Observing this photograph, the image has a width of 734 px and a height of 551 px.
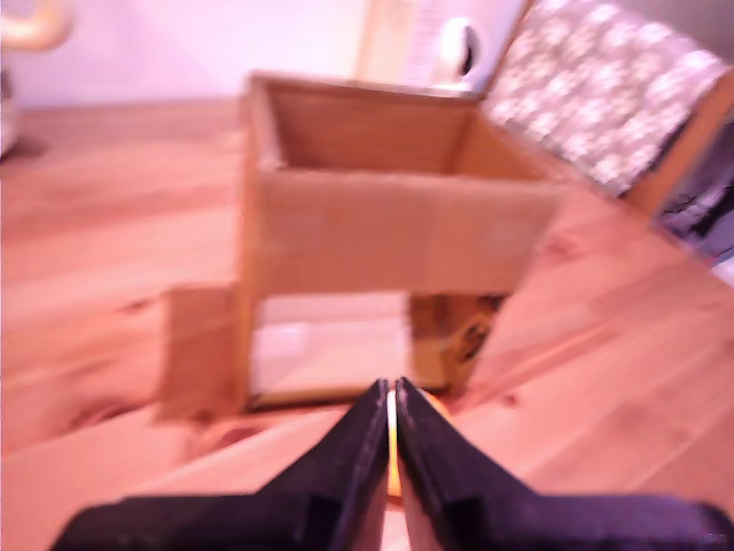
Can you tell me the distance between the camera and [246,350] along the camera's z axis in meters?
0.311

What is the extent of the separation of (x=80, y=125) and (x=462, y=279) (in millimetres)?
468

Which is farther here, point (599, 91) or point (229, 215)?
point (599, 91)

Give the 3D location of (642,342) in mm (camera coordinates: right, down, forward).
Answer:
(236, 54, 450)

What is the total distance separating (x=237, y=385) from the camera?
0.338 metres

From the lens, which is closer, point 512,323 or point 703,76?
point 512,323

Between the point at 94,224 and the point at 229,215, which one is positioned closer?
the point at 94,224

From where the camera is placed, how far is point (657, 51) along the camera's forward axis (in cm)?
63.4

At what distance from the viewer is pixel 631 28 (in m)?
0.654

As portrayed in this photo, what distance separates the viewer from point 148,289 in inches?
15.30

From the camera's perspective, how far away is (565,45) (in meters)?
0.716

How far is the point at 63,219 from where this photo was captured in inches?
16.92

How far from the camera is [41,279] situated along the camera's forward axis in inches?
14.83

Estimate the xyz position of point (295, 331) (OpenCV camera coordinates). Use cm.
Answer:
(-5.0, 3.4, 34.1)

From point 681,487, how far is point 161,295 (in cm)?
38.6

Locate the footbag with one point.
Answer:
[392, 465]

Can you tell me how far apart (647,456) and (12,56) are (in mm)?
678

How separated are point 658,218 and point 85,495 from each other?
0.677 metres
